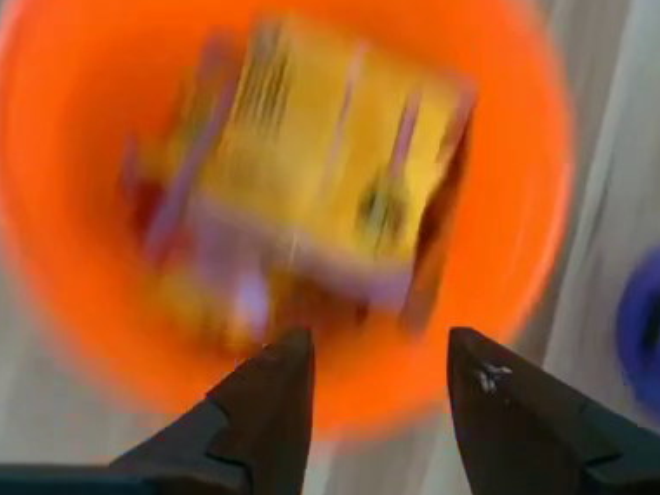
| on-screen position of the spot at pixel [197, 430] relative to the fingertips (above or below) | Below. |
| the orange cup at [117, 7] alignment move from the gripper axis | 7 cm left, 7 cm up. |
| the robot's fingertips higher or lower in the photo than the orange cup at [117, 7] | Lower. |
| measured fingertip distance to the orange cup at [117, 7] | 12 cm. |
